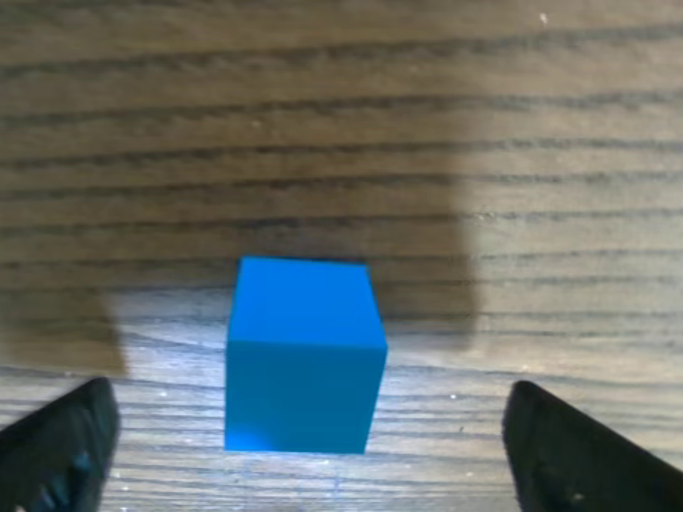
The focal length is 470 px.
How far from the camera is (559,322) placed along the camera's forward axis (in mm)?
114

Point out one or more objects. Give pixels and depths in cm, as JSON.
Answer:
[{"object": "blue cube", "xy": [305, 354], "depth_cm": 7.7}]

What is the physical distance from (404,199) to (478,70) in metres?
0.028

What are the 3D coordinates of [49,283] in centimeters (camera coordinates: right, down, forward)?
(-6.4, 0.6, 9.7)

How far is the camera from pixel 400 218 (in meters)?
0.100

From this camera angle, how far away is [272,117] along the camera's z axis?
87mm

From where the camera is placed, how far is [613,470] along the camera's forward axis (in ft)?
0.217

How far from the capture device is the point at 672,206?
0.349 ft

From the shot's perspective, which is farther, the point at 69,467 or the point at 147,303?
the point at 147,303

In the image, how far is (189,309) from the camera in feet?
0.335

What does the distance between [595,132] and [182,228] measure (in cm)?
8.5

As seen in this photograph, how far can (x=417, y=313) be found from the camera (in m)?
0.110

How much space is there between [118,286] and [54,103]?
3.8cm

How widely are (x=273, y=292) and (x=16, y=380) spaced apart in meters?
0.070

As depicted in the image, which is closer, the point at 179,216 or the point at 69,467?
the point at 69,467

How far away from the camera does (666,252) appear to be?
111 millimetres

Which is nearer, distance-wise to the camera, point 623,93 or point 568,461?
point 568,461

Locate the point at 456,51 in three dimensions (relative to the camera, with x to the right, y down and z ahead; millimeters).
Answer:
(21, -37, 86)
